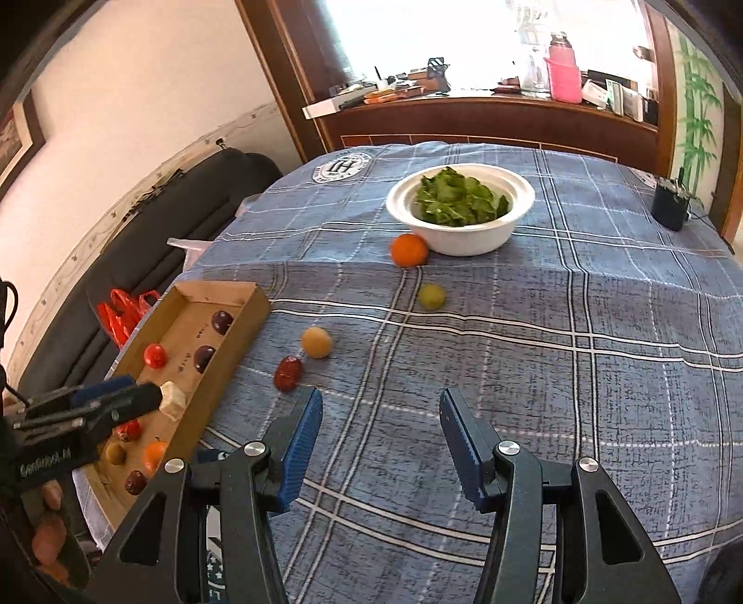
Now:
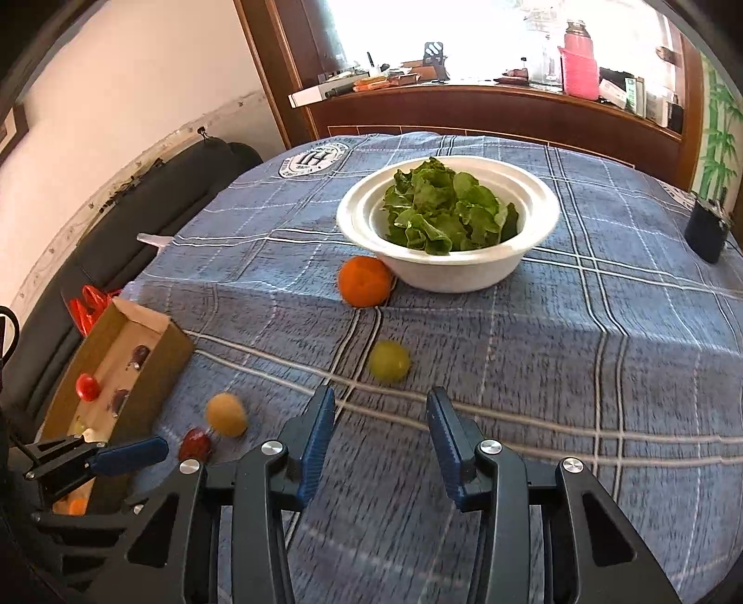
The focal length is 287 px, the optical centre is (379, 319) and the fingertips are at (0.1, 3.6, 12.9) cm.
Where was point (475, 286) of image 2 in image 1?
[482, 251]
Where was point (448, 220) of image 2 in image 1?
[461, 208]
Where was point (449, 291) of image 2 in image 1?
[465, 254]
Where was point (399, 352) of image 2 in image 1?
[439, 289]
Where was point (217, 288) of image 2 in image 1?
[287, 264]
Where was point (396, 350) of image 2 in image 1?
[436, 287]
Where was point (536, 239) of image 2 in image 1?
[520, 215]
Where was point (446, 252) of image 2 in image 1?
[463, 225]
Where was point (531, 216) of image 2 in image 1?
[517, 202]
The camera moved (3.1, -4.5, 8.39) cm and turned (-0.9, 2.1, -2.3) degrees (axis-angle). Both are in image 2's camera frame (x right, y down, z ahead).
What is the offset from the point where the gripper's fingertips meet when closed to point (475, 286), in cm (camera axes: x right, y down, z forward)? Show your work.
Match in image 1: (482, 251)
Lens distortion: too large to triangulate
Depth ~ 16.6 cm
Right of the camera ~ 5.9 cm
Down from the camera ~ -2.0 cm
Offset = (right, down, depth) - fingertips = (5.9, -2.0, 16.6) - (0.1, 3.6, 12.9) = (5.8, -5.6, 3.7) cm
Between the fingers? no
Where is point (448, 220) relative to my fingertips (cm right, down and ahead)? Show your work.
Match in image 1: (461, 208)
Lens distortion: too large to triangulate
Depth ~ 15.4 cm
Right of the camera ~ 4.0 cm
Down from the camera ~ -5.7 cm
Offset = (right, down, depth) - fingertips = (4.0, -5.7, 15.4) - (0.1, 3.6, 12.9) = (3.9, -9.3, 2.5) cm
Between the fingers? no
